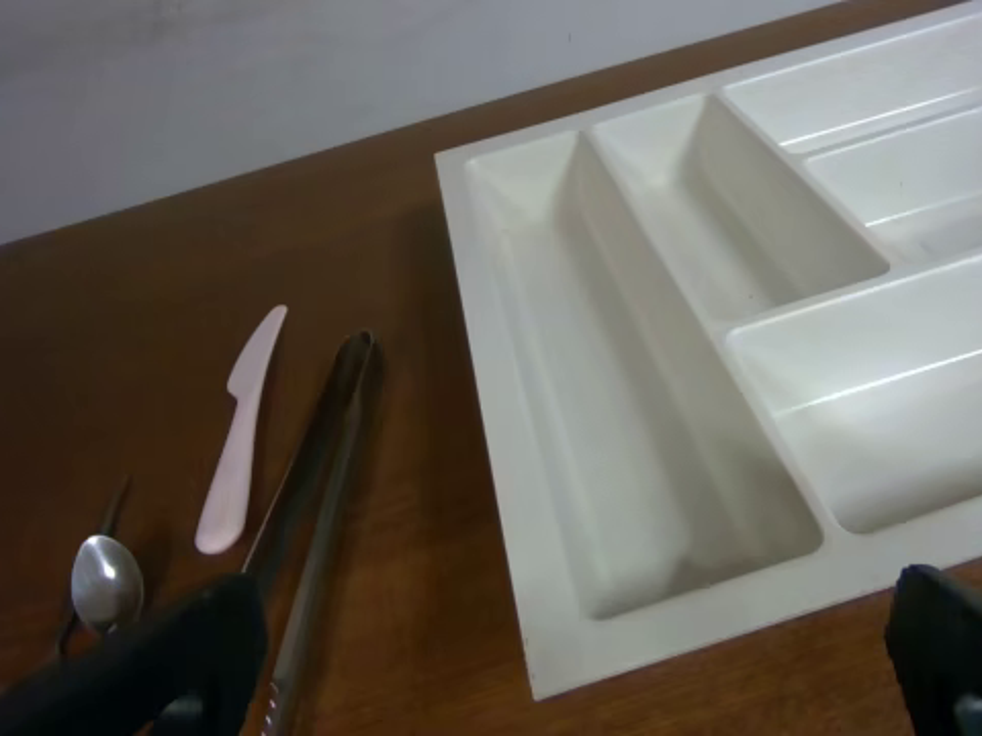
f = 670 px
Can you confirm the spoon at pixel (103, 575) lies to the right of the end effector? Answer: no
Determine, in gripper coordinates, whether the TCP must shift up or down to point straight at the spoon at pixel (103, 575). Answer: Move down.
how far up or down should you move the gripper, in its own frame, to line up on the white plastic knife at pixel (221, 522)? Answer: It's 11.7 centimeters down.
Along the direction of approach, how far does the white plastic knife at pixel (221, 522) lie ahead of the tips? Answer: It's 16.1 centimeters.
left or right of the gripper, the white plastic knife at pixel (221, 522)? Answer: Left, as far as I can tell.
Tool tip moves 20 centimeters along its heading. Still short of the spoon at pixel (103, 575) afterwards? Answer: no
